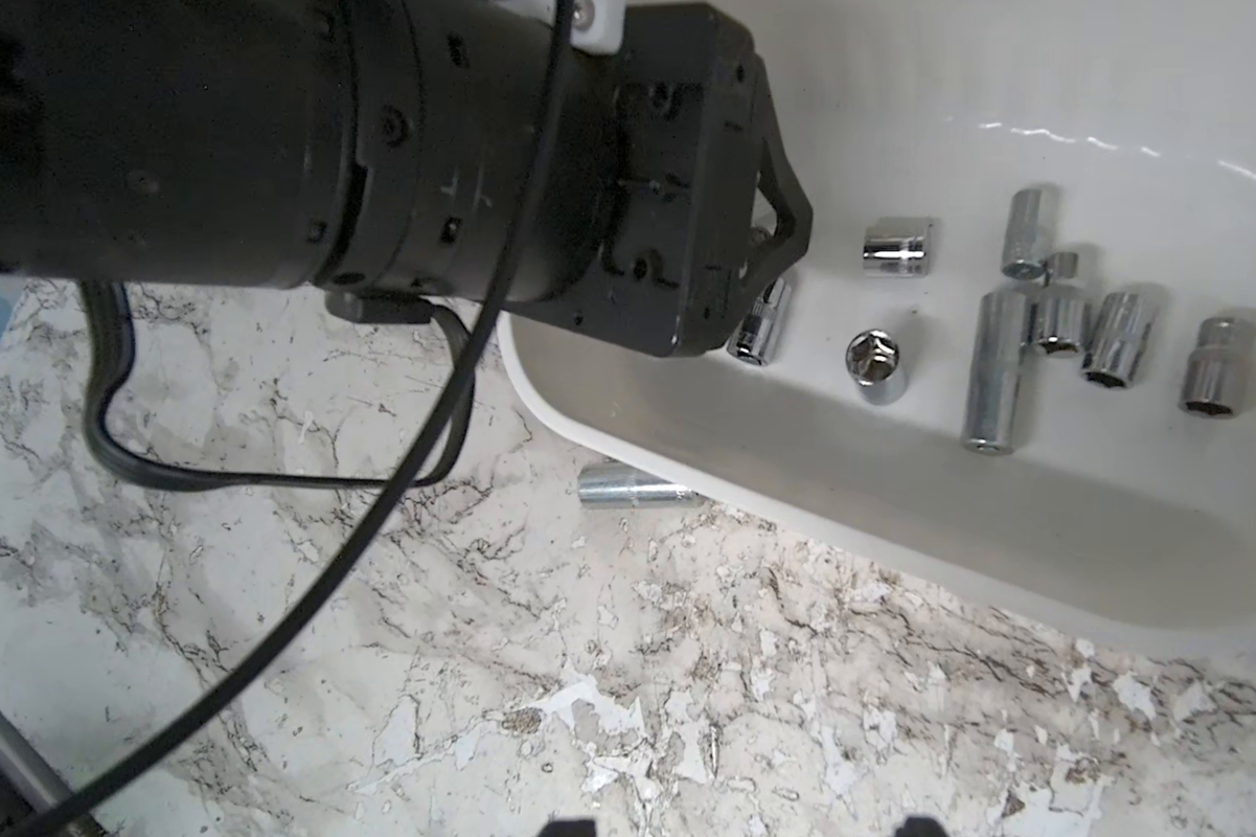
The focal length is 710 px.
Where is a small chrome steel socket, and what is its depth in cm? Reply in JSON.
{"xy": [1220, 359], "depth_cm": 20.3}
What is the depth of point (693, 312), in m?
0.150
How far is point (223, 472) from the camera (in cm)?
35.8
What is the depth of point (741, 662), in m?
0.252
